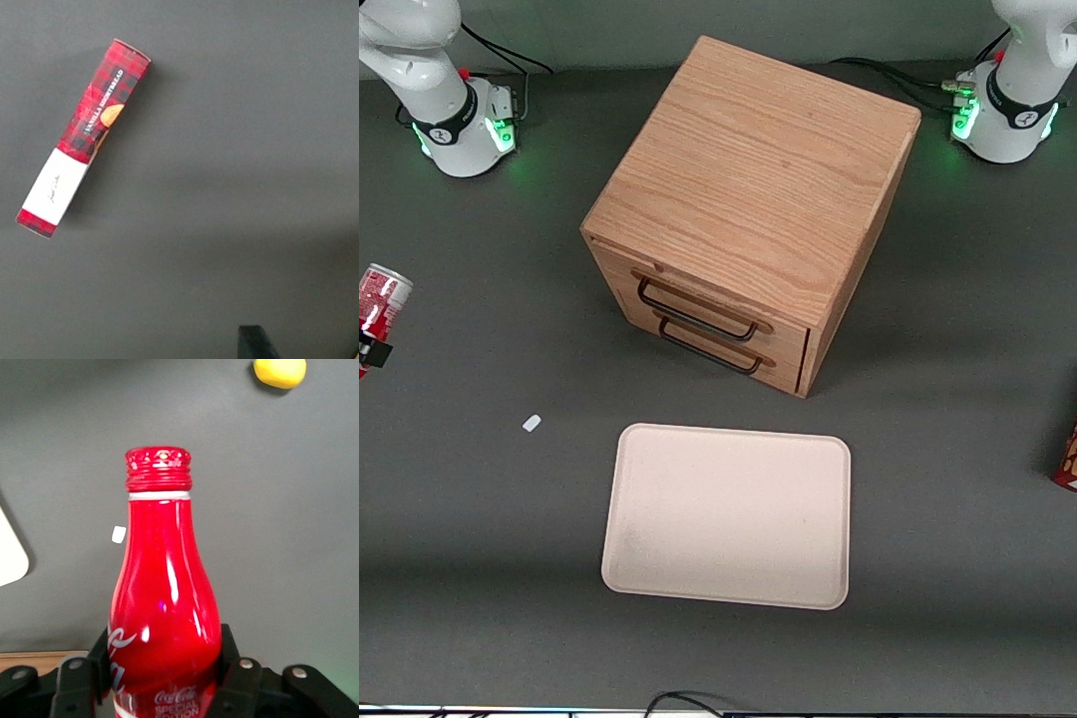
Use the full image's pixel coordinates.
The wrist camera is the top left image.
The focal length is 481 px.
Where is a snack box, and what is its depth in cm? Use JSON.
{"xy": [84, 135], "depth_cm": 46.8}
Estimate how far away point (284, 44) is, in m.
0.53
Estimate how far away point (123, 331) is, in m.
0.62
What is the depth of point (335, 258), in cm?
59.6
